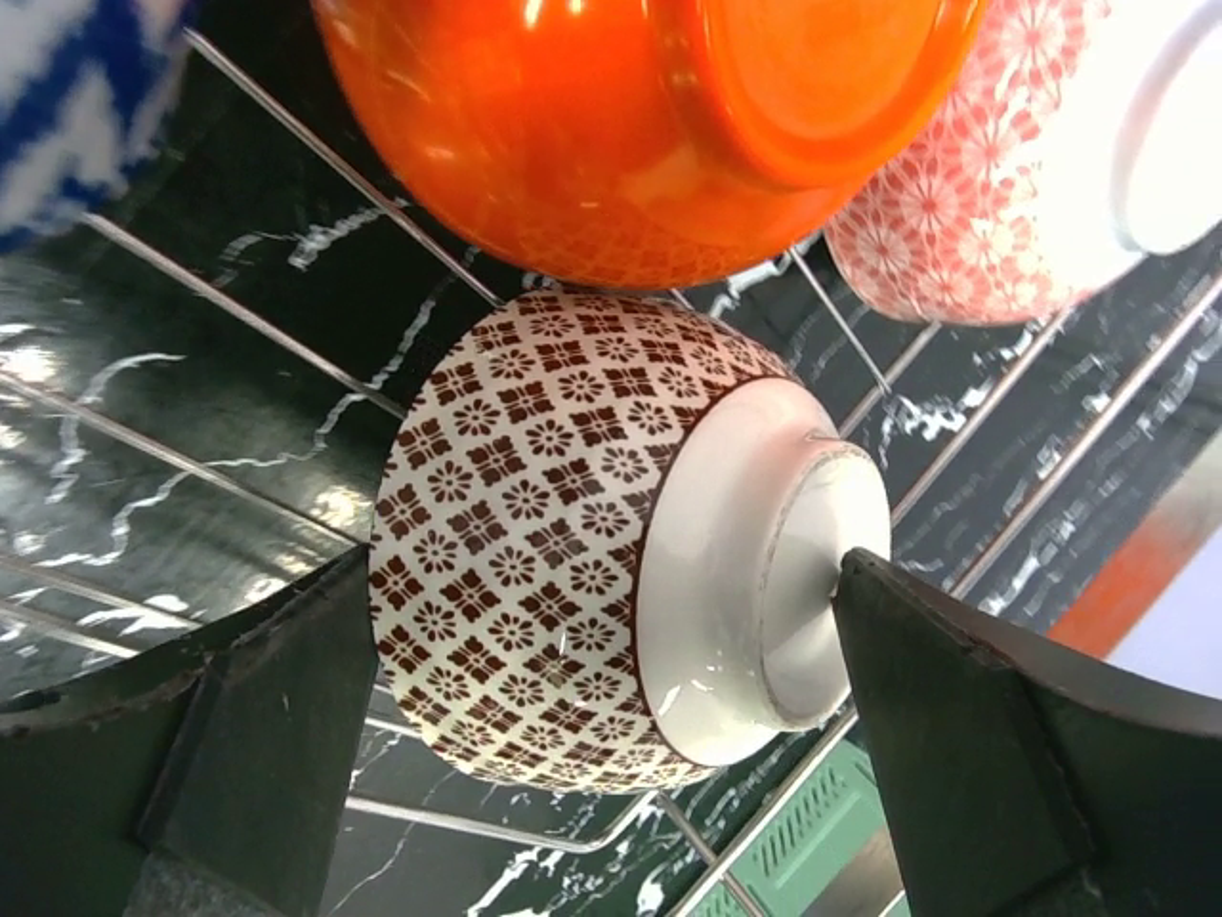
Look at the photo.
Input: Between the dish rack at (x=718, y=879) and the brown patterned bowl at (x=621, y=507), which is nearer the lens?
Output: The brown patterned bowl.
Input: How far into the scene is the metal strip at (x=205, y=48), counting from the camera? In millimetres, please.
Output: 133 mm.
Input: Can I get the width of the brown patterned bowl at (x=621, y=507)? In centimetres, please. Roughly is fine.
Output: 8 cm.
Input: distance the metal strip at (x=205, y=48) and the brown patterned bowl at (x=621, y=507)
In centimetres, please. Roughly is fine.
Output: 11 cm.
